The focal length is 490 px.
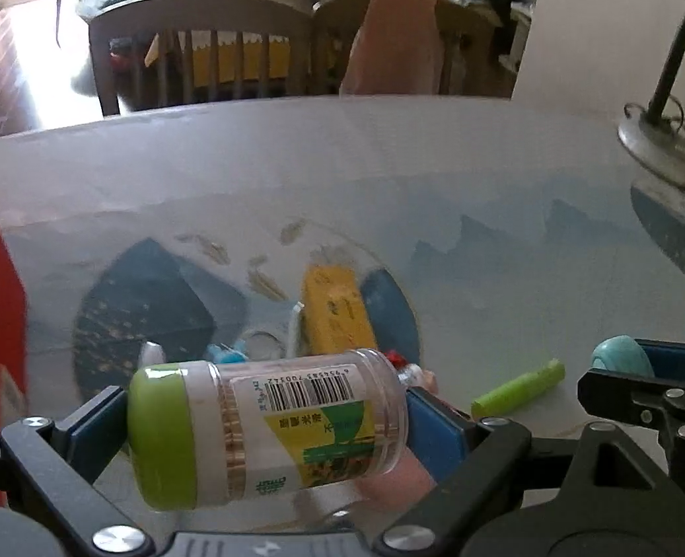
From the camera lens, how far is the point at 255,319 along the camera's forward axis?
0.35 meters

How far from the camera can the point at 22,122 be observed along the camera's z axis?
6.424 feet

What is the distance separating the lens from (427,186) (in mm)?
498

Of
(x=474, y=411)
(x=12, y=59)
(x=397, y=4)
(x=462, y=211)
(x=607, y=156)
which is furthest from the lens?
(x=12, y=59)

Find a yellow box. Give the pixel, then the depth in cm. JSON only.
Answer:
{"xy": [337, 314], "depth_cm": 30.0}

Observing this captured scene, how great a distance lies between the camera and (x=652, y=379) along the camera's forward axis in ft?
0.47

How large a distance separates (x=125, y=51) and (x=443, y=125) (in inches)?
85.62

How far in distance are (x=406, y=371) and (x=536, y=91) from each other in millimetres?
1205

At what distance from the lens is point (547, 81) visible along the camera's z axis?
1171 millimetres

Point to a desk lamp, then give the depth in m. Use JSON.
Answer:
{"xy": [667, 125], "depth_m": 0.693}

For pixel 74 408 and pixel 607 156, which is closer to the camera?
pixel 74 408

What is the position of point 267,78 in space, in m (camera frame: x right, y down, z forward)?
(-0.250, -0.708, 1.644)

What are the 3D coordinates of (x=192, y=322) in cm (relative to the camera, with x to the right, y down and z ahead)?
(-10.6, 3.2, 34.1)

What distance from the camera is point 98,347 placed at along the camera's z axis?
0.31 m

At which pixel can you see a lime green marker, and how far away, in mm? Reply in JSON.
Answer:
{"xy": [522, 387], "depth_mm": 321}

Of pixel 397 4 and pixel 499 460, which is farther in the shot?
pixel 397 4

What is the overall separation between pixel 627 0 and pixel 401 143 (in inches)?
31.62

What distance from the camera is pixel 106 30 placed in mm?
826

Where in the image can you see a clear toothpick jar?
[271, 427]

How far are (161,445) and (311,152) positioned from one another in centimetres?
43.8

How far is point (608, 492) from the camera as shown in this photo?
0.07m
